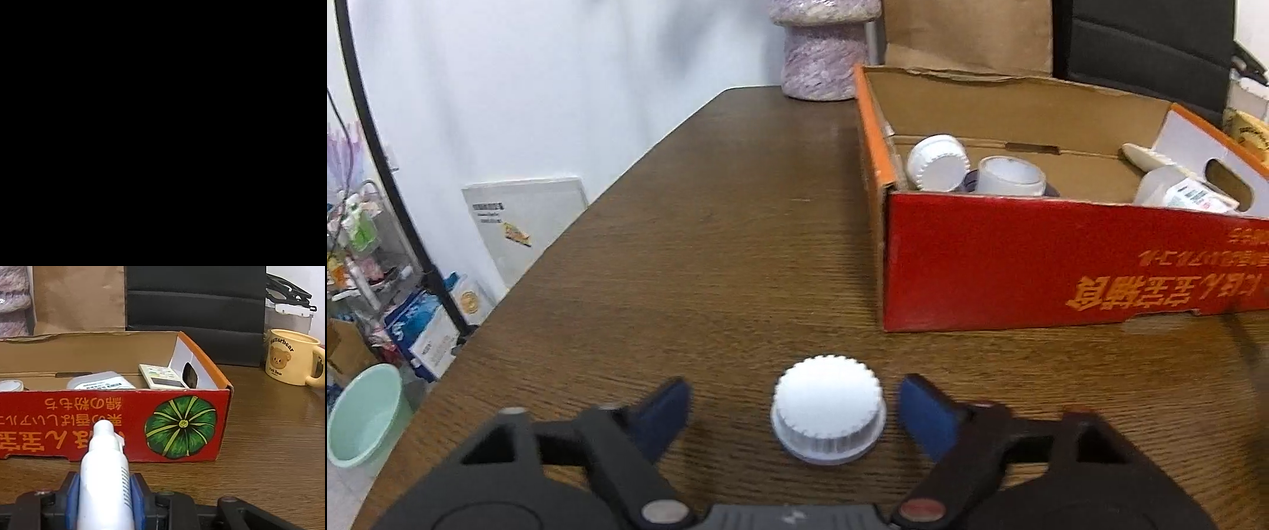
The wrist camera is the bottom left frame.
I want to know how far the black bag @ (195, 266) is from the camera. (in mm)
Around 481mm.
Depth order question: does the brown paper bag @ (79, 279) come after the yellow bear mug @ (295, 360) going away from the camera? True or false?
True.
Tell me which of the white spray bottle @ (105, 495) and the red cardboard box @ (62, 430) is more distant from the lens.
The red cardboard box.
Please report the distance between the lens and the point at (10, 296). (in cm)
Around 50.5cm.
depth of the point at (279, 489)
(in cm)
Around 22.9cm.
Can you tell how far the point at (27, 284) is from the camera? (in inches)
Around 21.4in.
